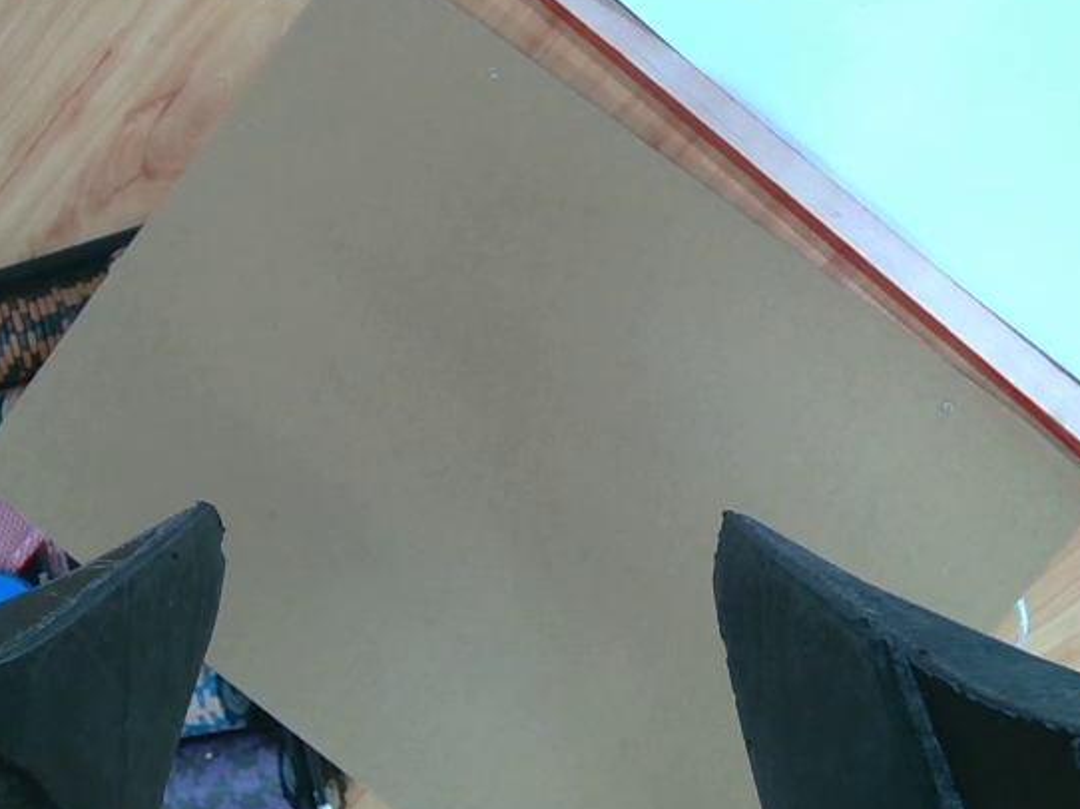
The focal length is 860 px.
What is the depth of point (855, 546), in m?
0.37
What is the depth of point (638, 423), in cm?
37.8
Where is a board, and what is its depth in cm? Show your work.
Position in the image: (509, 339)
Endpoints: (329, 758), (737, 209)
Size in pixels = sqrt((737 - 329)**2 + (758 - 209)**2) = 684 px
True size ~ 30.3 cm
Depth = focal length * true size / size in pixels = 860 * 30.3 / 684 = 38.1 cm
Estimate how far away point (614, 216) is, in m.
0.38
